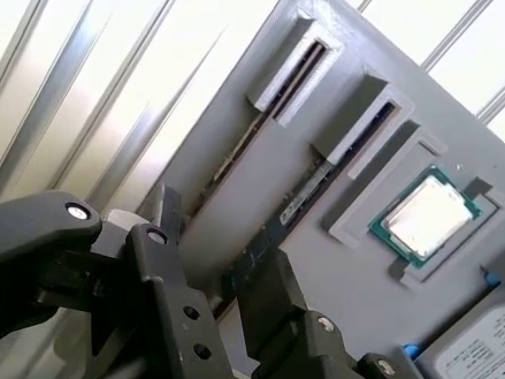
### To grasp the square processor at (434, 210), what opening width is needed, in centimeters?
3.6 centimeters

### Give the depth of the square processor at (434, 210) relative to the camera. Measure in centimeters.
20.0 centimeters

